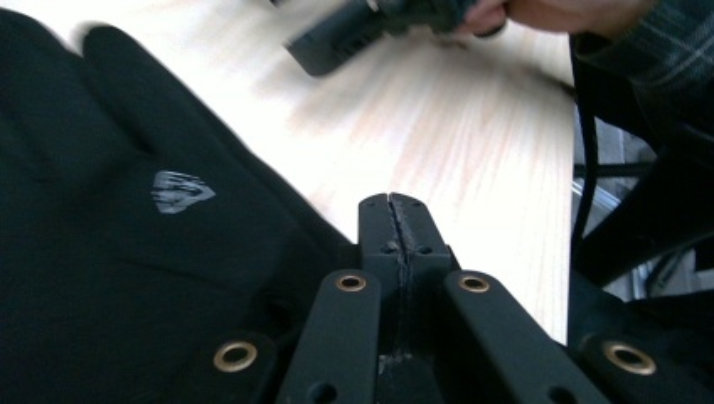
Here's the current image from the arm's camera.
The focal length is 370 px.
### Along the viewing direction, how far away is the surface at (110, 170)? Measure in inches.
4.8in.

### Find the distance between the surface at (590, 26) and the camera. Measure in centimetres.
23.1cm.

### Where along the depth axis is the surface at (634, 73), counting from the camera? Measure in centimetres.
24.5cm.

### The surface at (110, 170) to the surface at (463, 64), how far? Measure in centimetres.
22.6cm.

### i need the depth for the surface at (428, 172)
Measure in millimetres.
194mm.

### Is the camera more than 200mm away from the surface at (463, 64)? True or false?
True.

